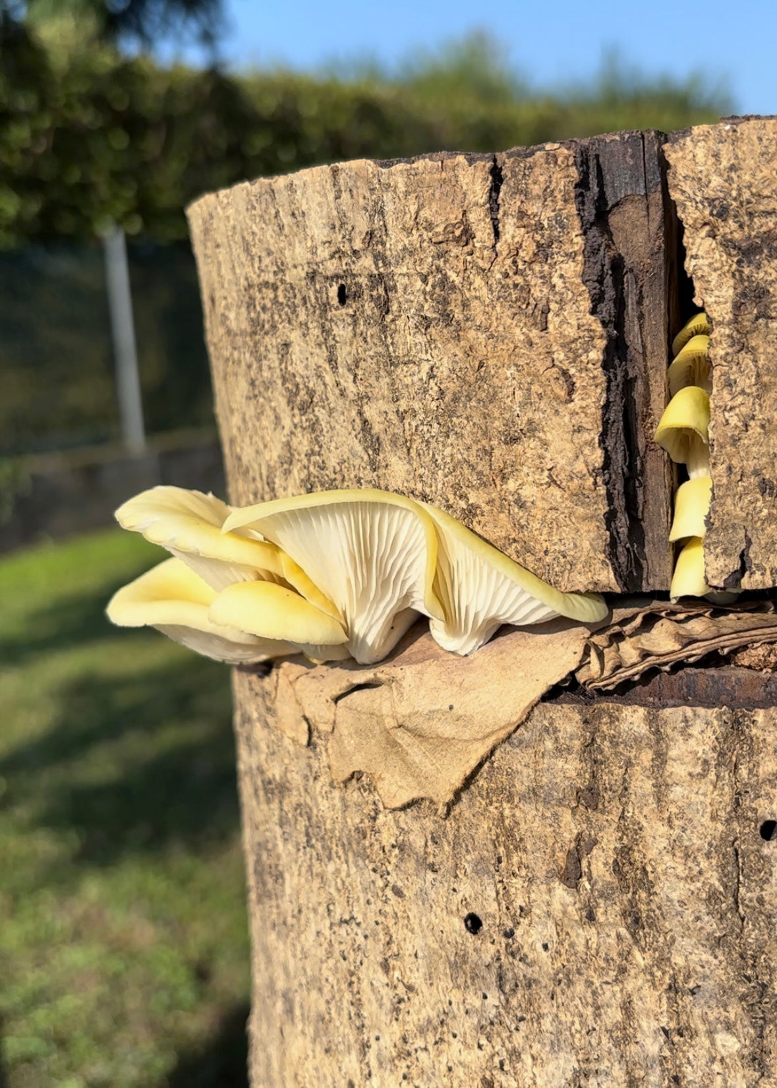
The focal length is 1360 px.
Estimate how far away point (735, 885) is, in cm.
52.9
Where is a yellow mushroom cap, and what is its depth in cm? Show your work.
Position in the image: (211, 543)
Edges: (128, 500), (337, 612)
Size in pixels = sqrt((337 - 128)^2 + (612 - 500)^2) = 237 px
True size ≈ 10.3 cm
Distance = focal length * true size / size in pixels = 1360 * 10.3 / 237 = 59.1 cm
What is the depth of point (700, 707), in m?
0.528
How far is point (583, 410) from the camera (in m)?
0.544
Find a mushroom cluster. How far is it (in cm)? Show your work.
Position in the image: (325, 577)
Edges: (125, 587), (603, 604)
Size in pixels = sqrt((603 - 125)^2 + (604 - 587)^2) = 478 px
True size ≈ 20.2 cm
Distance = focal length * true size / size in pixels = 1360 * 20.2 / 478 = 57.5 cm
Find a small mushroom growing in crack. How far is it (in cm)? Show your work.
Position in the image: (687, 430)
Edges: (685, 388), (691, 479)
Size in pixels = sqrt((691 - 685)^2 + (479 - 388)^2) = 91 px
True size ≈ 3.7 cm
Distance = focal length * true size / size in pixels = 1360 * 3.7 / 91 = 55.3 cm
